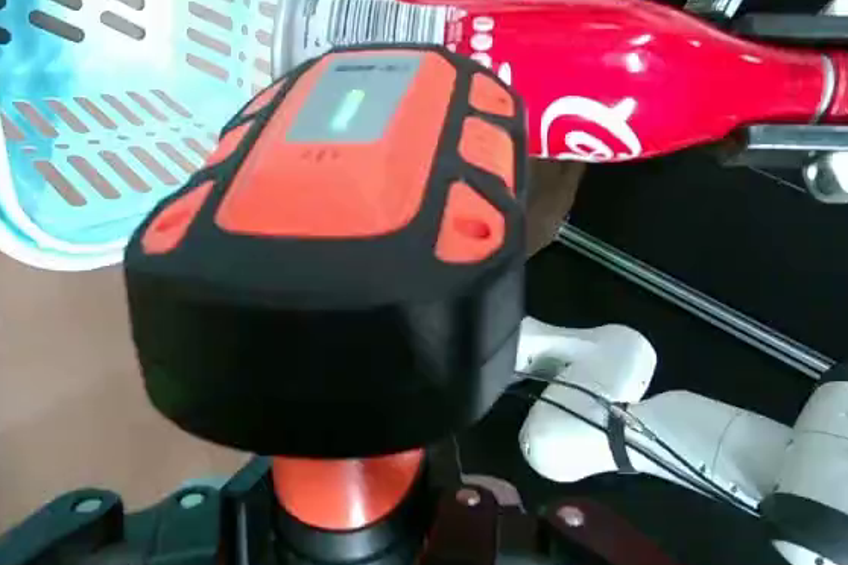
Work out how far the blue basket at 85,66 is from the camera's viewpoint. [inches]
About 16.5 inches.
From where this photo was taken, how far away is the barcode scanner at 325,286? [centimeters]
About 7.2 centimeters.
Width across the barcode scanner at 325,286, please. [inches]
About 2.1 inches.
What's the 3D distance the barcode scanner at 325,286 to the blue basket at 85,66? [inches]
About 17.0 inches.
